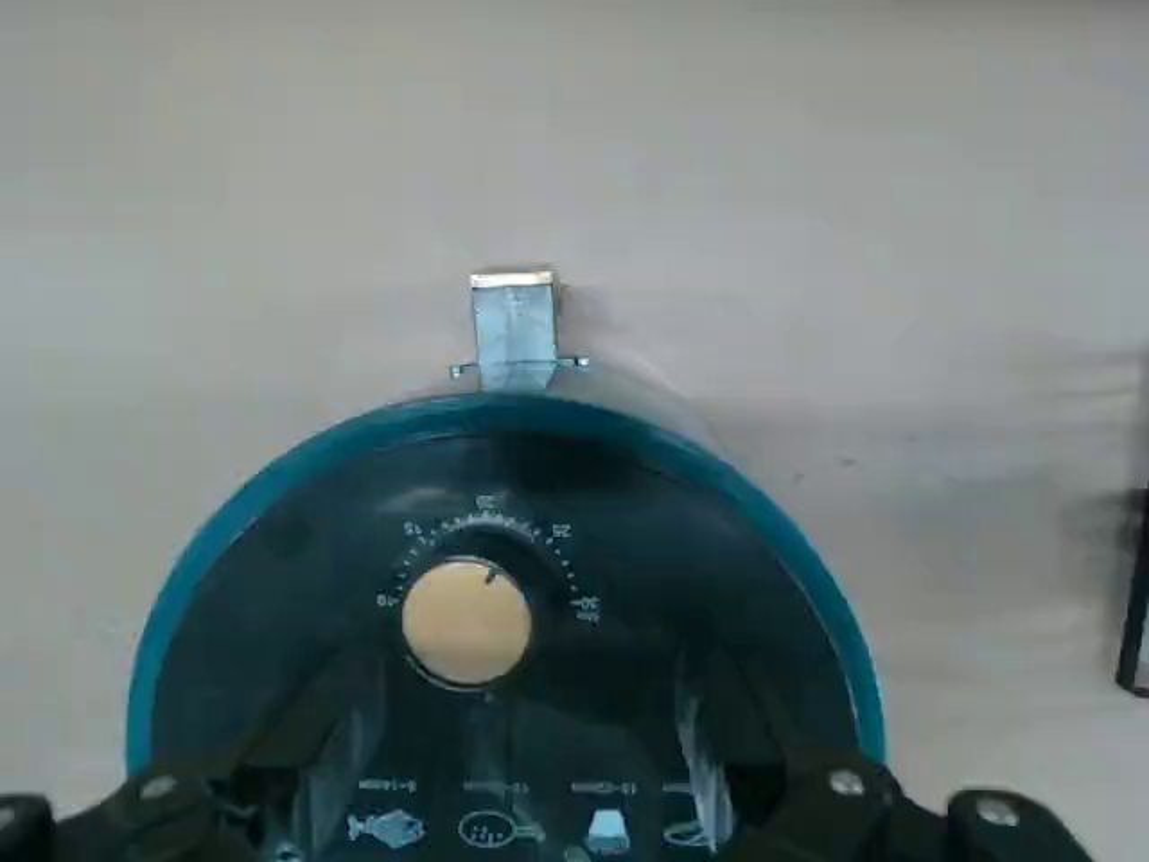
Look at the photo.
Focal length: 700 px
When passing the air fryer at column 754, row 620 over to the tan knob at column 465, row 624, does the object travel leftward in the photo?
Yes.
In a right-to-left scan of the image, is the air fryer at column 754, row 620 met after or before the midpoint?
Before.
